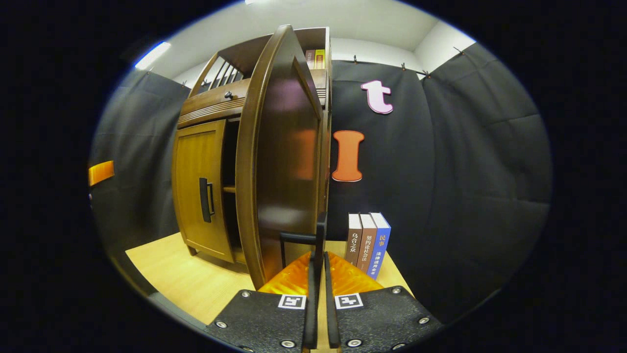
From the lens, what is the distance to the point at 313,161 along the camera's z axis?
318 mm

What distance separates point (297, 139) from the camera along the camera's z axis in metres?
0.20

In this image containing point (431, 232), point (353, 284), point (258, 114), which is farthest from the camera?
point (431, 232)

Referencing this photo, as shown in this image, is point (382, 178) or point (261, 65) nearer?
point (261, 65)

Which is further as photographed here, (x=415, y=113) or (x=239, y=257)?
(x=415, y=113)

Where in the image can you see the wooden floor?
(181, 279)

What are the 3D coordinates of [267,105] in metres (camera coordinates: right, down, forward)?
(-0.040, -0.072, 0.115)

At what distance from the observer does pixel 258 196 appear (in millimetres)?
117

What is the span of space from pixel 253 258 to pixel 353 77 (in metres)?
1.18

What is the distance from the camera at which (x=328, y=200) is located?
88.1 cm

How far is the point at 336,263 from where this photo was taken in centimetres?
11.9

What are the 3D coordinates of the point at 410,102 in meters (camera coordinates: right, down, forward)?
(0.655, -0.602, 0.796)

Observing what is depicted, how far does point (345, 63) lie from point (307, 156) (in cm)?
112.4

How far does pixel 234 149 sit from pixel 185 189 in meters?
0.26

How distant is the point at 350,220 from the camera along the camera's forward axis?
0.48m

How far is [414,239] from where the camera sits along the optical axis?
0.81 metres

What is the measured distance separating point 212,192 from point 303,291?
0.47m

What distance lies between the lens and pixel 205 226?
1.453 ft
